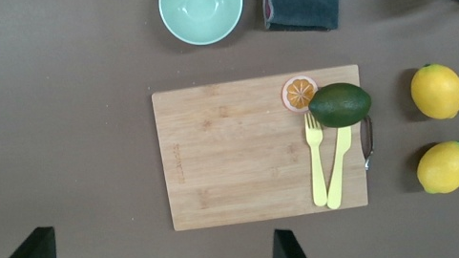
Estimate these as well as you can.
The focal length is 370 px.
In this image, how far are the gripper's fingertips from the cutting board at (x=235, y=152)? [centimeters]
=> Estimated at 44.8 centimetres.
